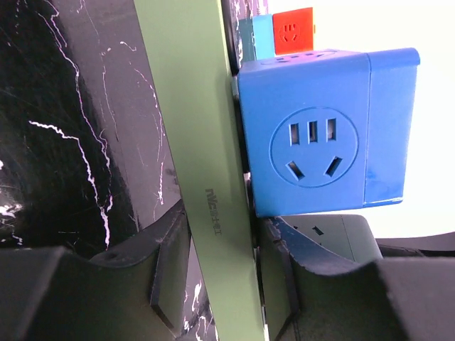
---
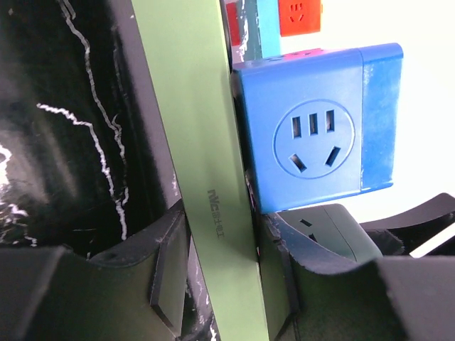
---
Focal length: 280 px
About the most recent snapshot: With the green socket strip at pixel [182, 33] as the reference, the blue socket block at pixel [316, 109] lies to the right in the picture.
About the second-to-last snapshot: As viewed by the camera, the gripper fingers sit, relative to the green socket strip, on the right.
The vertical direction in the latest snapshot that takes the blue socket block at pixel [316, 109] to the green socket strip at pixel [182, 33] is up.
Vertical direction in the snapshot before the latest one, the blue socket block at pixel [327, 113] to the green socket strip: up.
